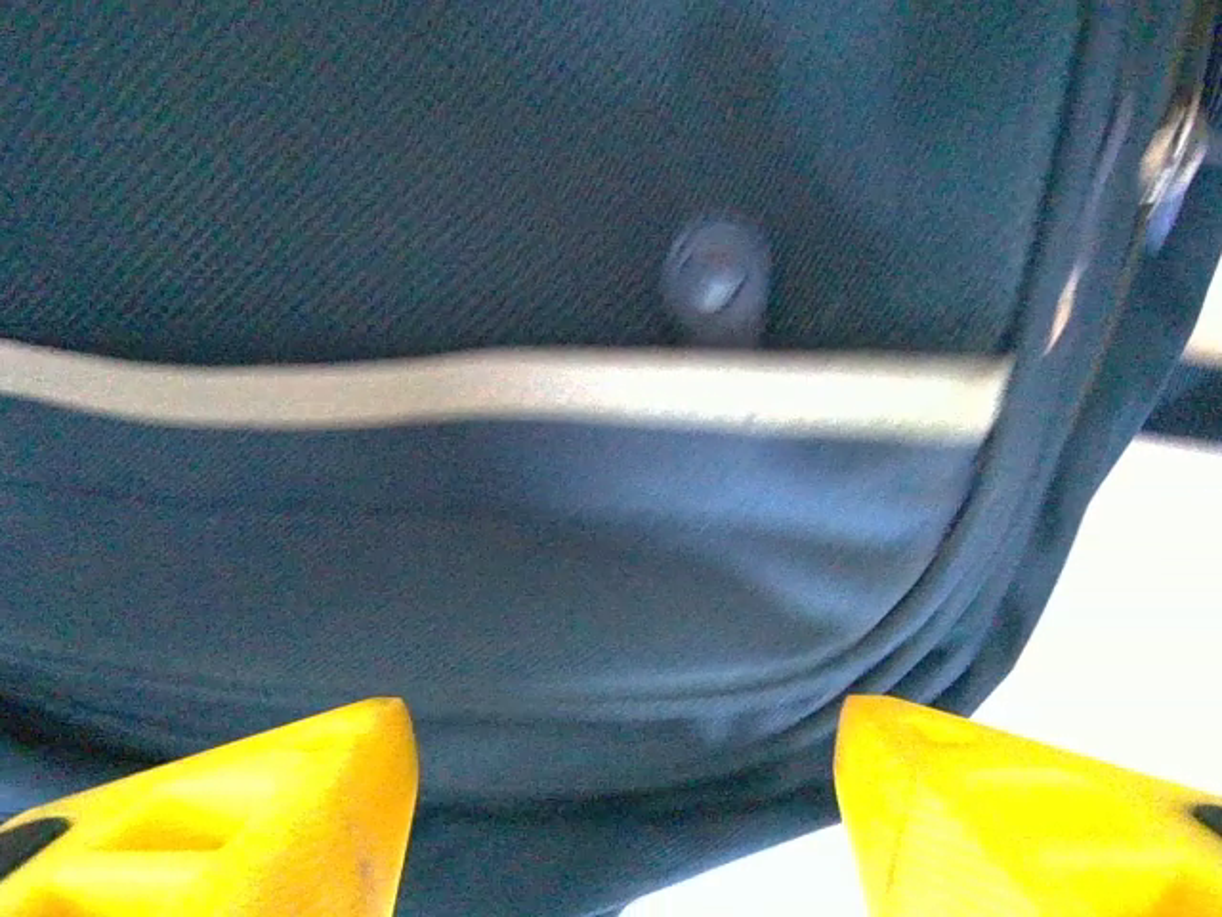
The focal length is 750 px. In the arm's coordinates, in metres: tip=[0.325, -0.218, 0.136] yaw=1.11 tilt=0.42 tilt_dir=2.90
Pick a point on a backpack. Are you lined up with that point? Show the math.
Backpack: at (625, 383)
Where the gripper would land: (645, 649)
Error right in the image ≈ -0.002 m
Error up in the image ≈ 0.045 m
Image right, in the arm's axes = (cos(yaw), sin(yaw)) = (cos(1.11), sin(1.11)) = (0.445, 0.896)
Image up, in the arm's axes = (-sin(yaw), cos(yaw)) = (-0.896, 0.445)
Move = error right * image right + error up * image up = -0.002 * (0.445, 0.896) + 0.045 * (-0.896, 0.445) = (-0.041, 0.018) m
Target = tip + move = (0.325, -0.218) + (-0.041, 0.018) = (0.284, -0.200) m
Length of the move = sqrt((-0.041)^2 + 0.018^2) = 0.045 m
Lined up (within 0.02 m)? 0.045 >= 0.02, so no
